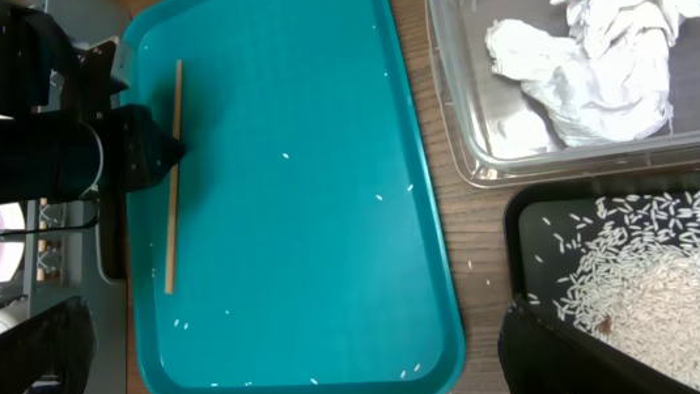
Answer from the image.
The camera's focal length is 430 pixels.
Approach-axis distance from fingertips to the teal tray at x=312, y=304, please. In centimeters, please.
About 20.4 cm
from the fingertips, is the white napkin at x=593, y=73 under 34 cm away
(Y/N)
Y
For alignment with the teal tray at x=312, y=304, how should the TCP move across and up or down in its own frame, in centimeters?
1.4 cm right and 18.3 cm down
